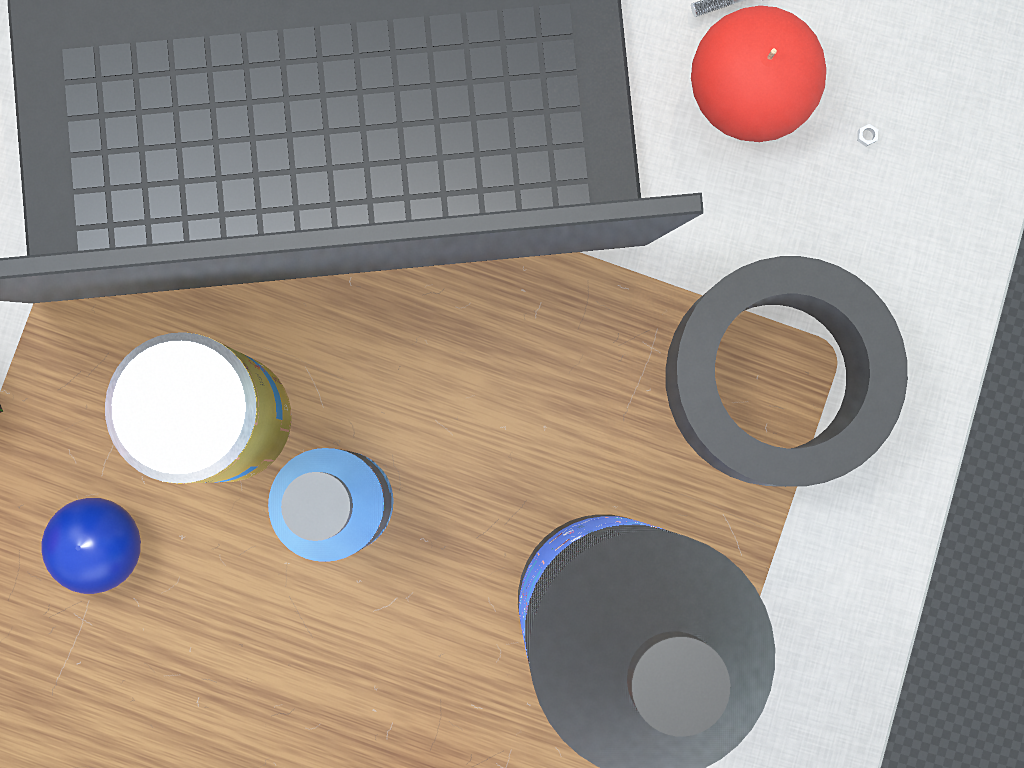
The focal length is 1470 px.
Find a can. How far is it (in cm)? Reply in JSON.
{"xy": [196, 411], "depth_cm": 63.8}
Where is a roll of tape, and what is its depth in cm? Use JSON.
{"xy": [855, 339], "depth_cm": 73.1}
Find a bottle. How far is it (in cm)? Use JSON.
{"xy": [329, 503], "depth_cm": 64.0}
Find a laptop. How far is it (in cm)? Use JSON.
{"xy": [317, 140], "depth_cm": 75.6}
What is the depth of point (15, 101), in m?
0.758
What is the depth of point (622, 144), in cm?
75.9
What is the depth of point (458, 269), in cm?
76.6
